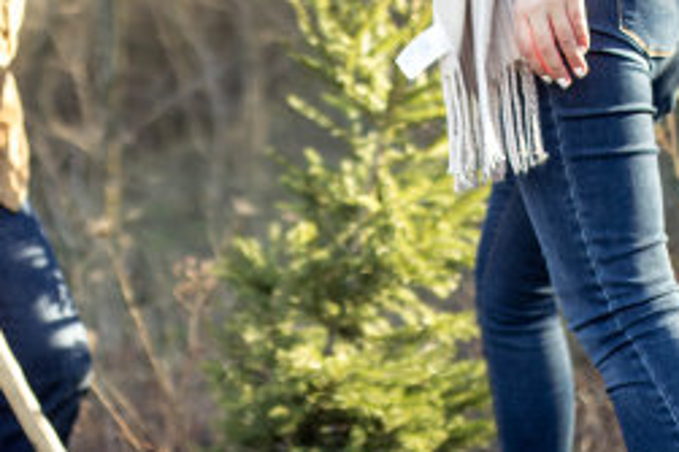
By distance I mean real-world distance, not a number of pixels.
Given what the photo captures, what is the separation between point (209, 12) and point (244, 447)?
10443 millimetres

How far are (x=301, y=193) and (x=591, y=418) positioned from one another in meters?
1.59

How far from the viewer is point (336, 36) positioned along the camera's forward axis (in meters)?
3.17

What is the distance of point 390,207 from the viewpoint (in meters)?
3.17

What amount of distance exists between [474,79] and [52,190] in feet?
15.2

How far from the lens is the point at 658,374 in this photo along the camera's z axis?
2.01m

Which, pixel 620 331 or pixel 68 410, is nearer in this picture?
pixel 620 331

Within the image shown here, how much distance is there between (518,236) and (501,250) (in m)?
0.06

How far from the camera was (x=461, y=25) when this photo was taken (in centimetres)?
221

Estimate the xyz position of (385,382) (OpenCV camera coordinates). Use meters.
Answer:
(0.12, 0.41, 3.15)

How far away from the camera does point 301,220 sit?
3345mm

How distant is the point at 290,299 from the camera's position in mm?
3255

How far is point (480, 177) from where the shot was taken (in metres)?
2.24

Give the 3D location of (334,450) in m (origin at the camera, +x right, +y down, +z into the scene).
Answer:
(-0.02, 0.59, 3.15)

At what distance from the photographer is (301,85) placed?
11.8m

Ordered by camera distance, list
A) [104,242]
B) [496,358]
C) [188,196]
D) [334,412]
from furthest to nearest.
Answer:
1. [188,196]
2. [104,242]
3. [334,412]
4. [496,358]

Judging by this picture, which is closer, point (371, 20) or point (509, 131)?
point (509, 131)

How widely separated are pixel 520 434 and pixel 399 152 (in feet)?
3.15

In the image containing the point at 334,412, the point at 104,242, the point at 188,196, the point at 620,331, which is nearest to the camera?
the point at 620,331

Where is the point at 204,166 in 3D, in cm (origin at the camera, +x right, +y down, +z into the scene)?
(-141, -62, 1235)

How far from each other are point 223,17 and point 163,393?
9.22 meters

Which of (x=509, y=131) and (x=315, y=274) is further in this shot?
(x=315, y=274)

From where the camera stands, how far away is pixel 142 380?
5136mm
